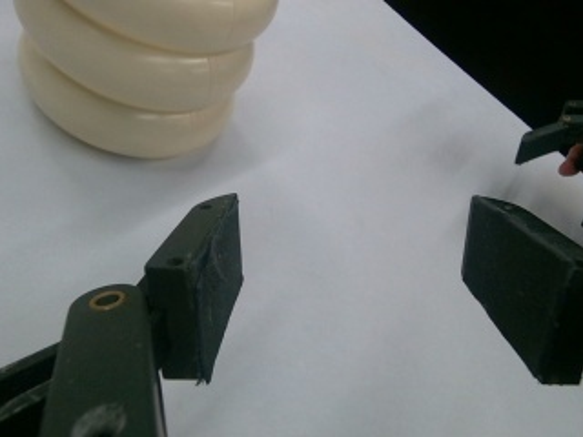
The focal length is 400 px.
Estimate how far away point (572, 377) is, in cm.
7.5
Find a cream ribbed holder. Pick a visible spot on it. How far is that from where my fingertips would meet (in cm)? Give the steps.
Where the fingertips would meet: at (348, 225), depth ≈ 11.2 cm
Cream ribbed holder: at (135, 66), depth ≈ 15.6 cm
Forward = object depth - fingertip depth = 15.6 - 11.2 = 4.4 cm
Right of the fingertips ≈ -8.0 cm
Down from the fingertips ≈ -6.2 cm
Straight-line distance = √(forward² + right² + down²) = √(4.4² + (-8.0)² + (-6.2)²) = 11.0 cm
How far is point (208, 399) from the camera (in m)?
0.15
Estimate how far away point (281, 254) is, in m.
0.21
